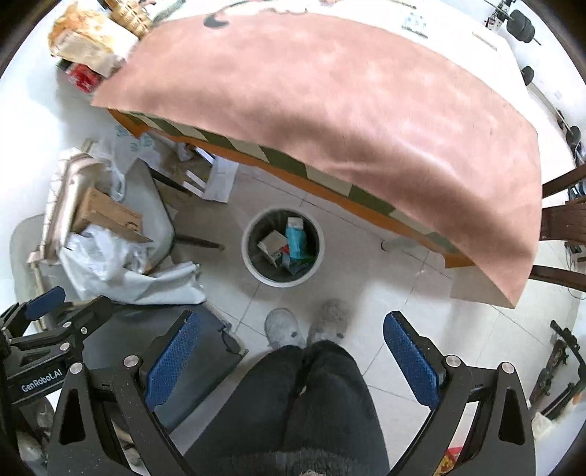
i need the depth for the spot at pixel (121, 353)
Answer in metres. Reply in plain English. From the lens, the spot at pixel (121, 353) is about 0.404 metres away.
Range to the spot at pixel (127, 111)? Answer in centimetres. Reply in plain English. The estimated depth of the spot at pixel (127, 111) from the camera is 30.3 centimetres.
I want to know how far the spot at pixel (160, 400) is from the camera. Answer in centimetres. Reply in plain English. The depth of the spot at pixel (160, 400) is 6.0 centimetres.
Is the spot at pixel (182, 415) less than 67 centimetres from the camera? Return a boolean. True
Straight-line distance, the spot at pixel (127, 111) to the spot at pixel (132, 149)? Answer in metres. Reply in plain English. The segment joining the spot at pixel (127, 111) and the spot at pixel (132, 149) has a length of 0.344 metres.
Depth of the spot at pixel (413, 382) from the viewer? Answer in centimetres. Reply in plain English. The distance from the camera to the spot at pixel (413, 382) is 7.2 centimetres.
